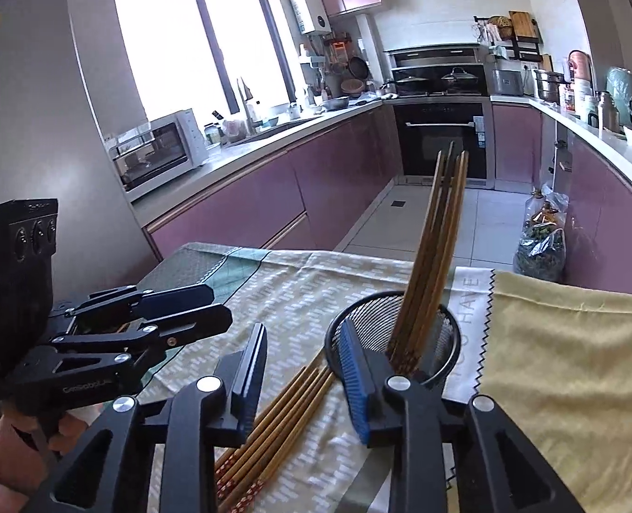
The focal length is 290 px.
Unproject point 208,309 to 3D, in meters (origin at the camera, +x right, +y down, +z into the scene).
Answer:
(-0.061, 0.030, 0.152)

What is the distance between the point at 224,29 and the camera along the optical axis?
5.022ft

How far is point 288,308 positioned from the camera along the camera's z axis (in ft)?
1.202

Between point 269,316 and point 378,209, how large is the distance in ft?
6.475

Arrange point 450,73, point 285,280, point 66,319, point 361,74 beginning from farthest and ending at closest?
point 361,74 → point 450,73 → point 285,280 → point 66,319

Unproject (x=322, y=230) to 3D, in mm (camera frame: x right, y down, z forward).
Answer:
(34, -141, 1545)

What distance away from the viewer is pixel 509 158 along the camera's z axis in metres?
1.819

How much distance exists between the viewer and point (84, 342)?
0.108 meters

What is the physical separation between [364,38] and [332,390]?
3.056m

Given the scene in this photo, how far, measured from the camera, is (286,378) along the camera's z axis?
276 millimetres

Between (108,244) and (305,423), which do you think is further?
(108,244)

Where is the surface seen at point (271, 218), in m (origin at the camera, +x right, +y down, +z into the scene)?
(-0.186, -0.158, 1.185)

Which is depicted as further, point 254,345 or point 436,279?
point 436,279

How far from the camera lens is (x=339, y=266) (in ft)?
1.333

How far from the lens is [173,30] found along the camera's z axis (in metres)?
1.194

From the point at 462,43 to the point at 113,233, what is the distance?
2.849 metres

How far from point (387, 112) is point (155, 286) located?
89.46 inches

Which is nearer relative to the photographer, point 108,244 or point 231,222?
point 108,244

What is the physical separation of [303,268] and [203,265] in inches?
8.54

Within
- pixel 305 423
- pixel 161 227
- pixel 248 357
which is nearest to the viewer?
pixel 248 357

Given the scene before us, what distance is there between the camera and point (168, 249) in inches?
31.00

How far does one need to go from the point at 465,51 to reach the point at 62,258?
2.987 meters

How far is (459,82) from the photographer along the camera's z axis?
5.846 ft
